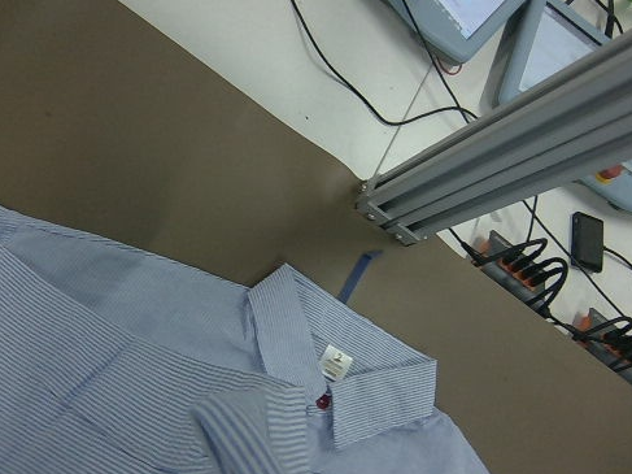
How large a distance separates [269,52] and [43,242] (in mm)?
351

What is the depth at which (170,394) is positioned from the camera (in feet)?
1.422

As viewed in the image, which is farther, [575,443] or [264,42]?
[264,42]

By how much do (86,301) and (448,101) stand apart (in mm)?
521

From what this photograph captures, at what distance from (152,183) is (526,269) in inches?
17.48

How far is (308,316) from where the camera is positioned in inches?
19.62

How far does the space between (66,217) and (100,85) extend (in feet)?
0.359

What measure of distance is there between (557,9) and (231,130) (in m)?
0.569

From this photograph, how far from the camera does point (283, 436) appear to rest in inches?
7.52

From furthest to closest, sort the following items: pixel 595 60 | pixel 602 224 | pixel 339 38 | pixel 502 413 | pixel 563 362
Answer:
pixel 602 224, pixel 339 38, pixel 563 362, pixel 502 413, pixel 595 60

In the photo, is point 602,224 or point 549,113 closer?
point 549,113

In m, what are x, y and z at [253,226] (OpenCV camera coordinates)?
(-0.051, -0.009, 0.496)

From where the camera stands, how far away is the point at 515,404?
1.889ft

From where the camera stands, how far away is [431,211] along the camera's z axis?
493mm

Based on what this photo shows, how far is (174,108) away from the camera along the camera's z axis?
48.7 centimetres

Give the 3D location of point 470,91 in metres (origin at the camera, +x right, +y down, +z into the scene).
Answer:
(0.196, -0.184, 0.788)

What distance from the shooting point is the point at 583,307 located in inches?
31.18

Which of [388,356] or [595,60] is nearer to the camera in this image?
[595,60]

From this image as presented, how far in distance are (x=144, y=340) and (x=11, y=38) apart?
245mm

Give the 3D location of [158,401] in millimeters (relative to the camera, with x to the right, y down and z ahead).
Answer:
(-114, 119, 427)

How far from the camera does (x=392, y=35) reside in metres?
0.751

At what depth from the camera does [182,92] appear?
49.4 centimetres

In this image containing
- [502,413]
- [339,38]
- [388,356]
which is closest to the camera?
[388,356]
